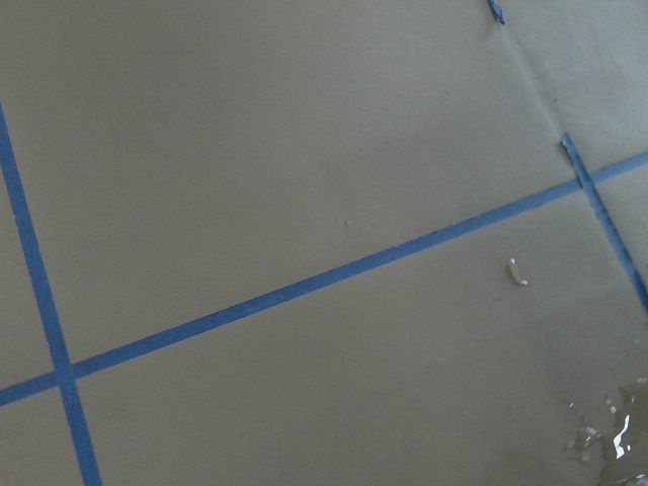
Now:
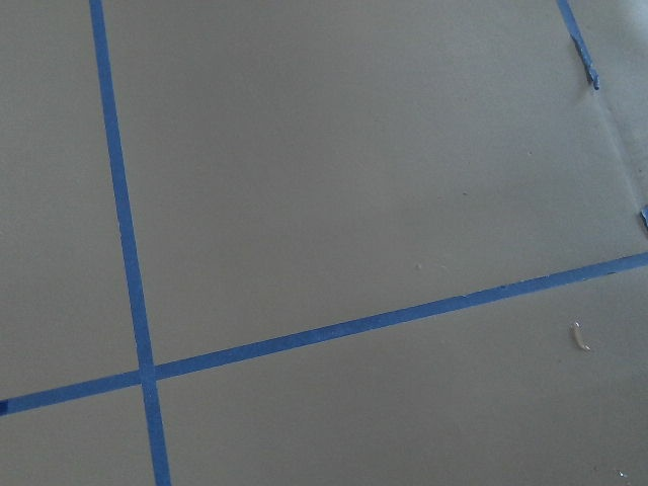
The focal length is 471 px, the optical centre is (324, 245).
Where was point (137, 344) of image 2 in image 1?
[49, 344]
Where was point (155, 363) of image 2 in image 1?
[72, 362]
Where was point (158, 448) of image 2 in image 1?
[86, 451]
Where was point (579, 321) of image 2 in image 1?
[514, 257]
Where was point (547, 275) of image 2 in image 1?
[477, 215]
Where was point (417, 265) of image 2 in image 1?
[345, 221]
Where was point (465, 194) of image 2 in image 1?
[385, 144]
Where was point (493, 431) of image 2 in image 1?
[442, 379]
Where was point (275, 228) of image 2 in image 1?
[190, 201]
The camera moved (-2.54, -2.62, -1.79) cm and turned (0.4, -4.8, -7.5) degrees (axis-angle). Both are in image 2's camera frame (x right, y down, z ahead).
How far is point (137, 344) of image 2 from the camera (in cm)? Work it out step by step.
In image 1: (49, 344)
Lens distortion: small
Corrected for the turn = (49, 344) rotated by (-0.4, 4.8, 7.5) degrees = (89, 310)
Disparity in x = 89 - 137 = -48 px
Pixels from centre = 89 - 324 = -235 px
Depth = (focal length * move right - pixels from centre * move ahead) / disparity = (471 * (-2.54) - (-235) * (-1.79)) / (-48) = (-1196.34 - 420.65) / (-48) = -1616.99 / (-48) = 33.7 cm
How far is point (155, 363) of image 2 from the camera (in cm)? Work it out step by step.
In image 1: (72, 362)
Lens distortion: small
Corrected for the turn = (72, 362) rotated by (-0.4, 4.8, 7.5) degrees = (108, 331)
Disparity in x = 108 - 155 = -47 px
Pixels from centre = 108 - 324 = -216 px
Depth = (focal length * move right - pixels from centre * move ahead) / disparity = (471 * (-2.54) - (-216) * (-1.79)) / (-47) = (-1196.34 - 386.64) / (-47) = -1582.98 / (-47) = 33.7 cm
